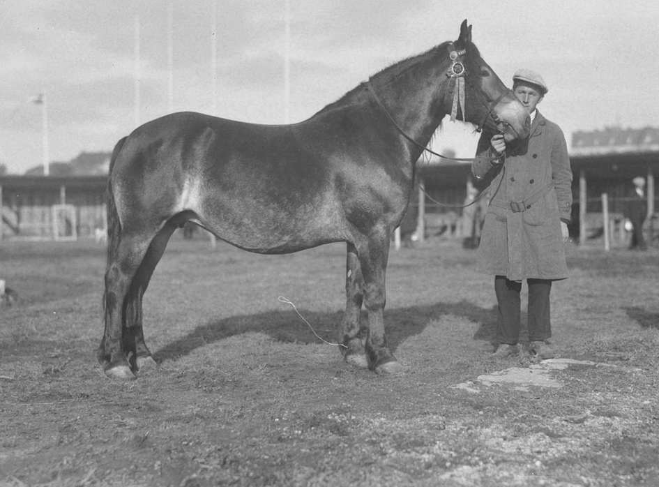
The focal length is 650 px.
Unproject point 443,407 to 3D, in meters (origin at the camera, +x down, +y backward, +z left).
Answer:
(0.94, -3.69, -0.65)

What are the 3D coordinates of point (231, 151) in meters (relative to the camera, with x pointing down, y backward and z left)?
(-0.68, -4.79, 0.72)

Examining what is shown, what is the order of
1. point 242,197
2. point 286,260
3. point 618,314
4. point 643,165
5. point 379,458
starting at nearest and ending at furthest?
point 379,458 < point 242,197 < point 618,314 < point 286,260 < point 643,165

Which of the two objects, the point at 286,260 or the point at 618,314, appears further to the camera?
the point at 286,260

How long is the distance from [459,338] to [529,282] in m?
1.24

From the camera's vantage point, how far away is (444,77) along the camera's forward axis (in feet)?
16.0

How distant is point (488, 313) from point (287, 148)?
397 centimetres

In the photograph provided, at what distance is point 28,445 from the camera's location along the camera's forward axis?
325 centimetres

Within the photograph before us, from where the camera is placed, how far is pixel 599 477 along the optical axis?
2.66 meters

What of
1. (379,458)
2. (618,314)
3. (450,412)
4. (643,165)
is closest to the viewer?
(379,458)

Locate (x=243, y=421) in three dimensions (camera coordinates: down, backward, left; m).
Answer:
(0.96, -3.54, 0.47)

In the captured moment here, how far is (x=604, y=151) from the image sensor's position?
5868 centimetres

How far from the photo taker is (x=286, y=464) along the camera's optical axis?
2850 mm

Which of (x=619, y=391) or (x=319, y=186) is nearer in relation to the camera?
(x=619, y=391)

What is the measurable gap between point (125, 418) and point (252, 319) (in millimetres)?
3871

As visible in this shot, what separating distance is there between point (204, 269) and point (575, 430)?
12.1 m

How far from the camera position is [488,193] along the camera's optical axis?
537cm

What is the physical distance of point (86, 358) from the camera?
218 inches

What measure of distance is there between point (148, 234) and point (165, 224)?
17 cm

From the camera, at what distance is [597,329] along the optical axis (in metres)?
6.49

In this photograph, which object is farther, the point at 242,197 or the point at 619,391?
the point at 242,197

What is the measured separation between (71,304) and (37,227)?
28.5m

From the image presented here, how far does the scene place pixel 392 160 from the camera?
4.84 meters
